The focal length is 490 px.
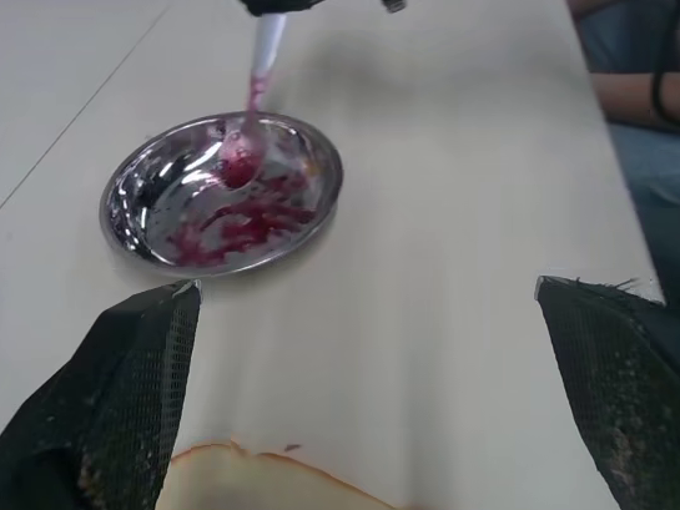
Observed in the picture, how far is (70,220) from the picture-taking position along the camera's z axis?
0.995 feet

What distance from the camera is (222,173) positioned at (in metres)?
0.32

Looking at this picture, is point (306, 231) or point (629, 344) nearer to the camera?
point (629, 344)

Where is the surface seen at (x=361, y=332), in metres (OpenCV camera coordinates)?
(0.010, 0.037, 0.239)

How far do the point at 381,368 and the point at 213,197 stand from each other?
15.3cm

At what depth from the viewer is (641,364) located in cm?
7.0

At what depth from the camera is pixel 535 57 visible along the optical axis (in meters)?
0.40

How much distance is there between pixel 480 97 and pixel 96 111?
0.979 feet

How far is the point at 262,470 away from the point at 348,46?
0.36 metres

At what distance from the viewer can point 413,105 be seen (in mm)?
364

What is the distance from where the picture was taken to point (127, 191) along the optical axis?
28.8cm

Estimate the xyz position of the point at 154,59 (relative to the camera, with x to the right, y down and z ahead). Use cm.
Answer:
(-16.8, -17.7, 43.8)

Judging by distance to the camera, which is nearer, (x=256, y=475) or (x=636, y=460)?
(x=636, y=460)

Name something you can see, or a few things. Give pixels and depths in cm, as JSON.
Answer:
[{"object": "spoon", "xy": [251, 105], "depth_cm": 32.3}]

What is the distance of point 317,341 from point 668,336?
0.18 meters

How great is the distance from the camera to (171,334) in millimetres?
83

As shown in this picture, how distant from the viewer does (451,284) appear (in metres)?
0.25

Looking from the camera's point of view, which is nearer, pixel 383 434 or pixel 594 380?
pixel 594 380
